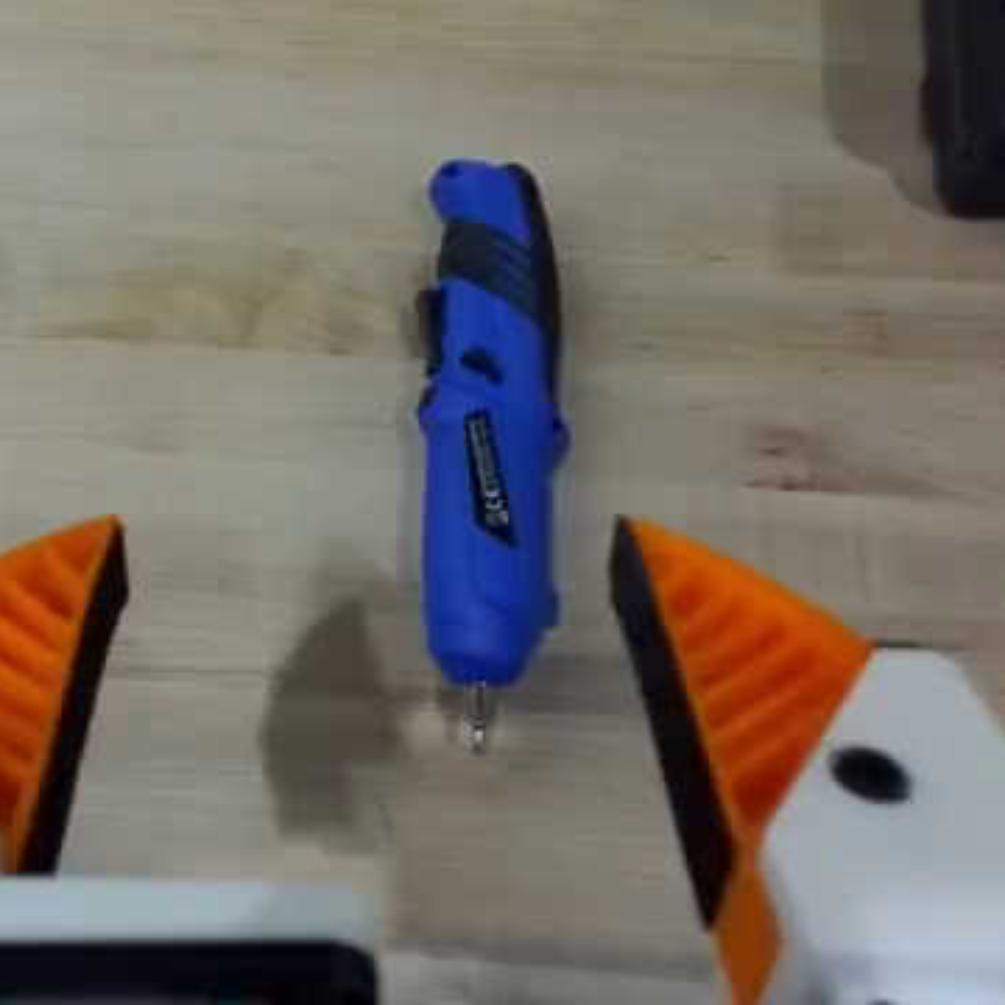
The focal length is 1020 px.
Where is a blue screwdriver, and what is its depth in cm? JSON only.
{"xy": [492, 305], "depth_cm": 38.7}
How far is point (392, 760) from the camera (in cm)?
38.8
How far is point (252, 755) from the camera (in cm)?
39.0
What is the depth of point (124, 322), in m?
0.43
